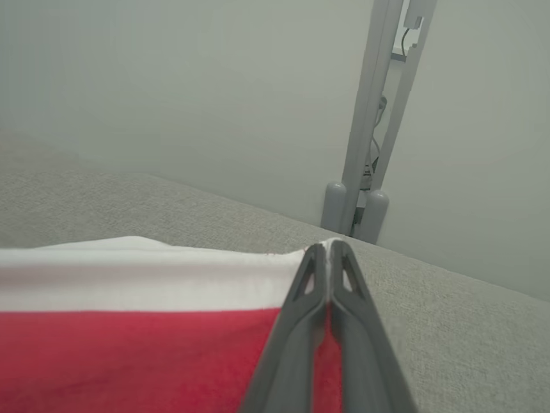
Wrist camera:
For point 540,140 versus point 183,10, the deeper object is point 183,10.
The depth of point 453,184 is 45.7 centimeters.
In the comparison between point 493,206 and point 528,328, the closer to the camera is point 528,328.
In this photo, of point 95,11 and point 417,35, the one closer to the camera is point 417,35.
